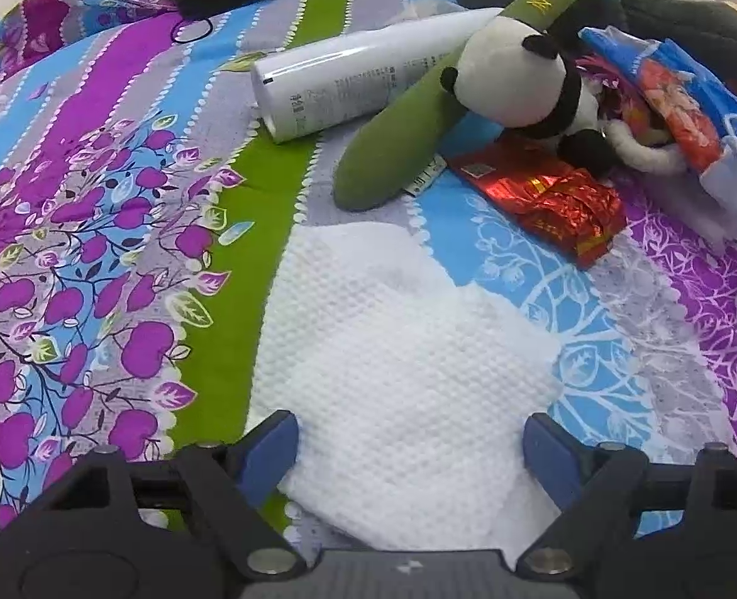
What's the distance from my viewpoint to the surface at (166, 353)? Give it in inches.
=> 6.8 in
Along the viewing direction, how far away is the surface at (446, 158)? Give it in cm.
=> 26.4 cm
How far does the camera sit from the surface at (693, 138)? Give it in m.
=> 0.193 m
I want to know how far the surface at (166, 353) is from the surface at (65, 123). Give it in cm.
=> 31.2 cm
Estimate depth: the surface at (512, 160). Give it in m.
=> 0.257 m
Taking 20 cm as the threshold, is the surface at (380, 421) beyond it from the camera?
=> no
